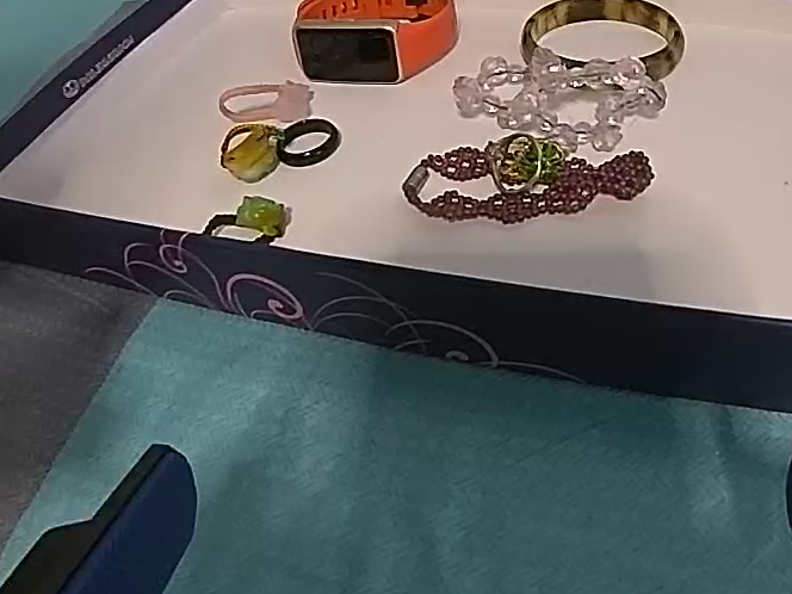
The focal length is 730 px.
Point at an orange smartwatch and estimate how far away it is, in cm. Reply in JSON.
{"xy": [373, 32], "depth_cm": 25.3}
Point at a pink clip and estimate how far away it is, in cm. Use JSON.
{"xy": [288, 103], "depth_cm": 25.6}
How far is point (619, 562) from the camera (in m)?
0.134
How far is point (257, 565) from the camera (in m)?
0.140
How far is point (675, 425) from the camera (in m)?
0.155
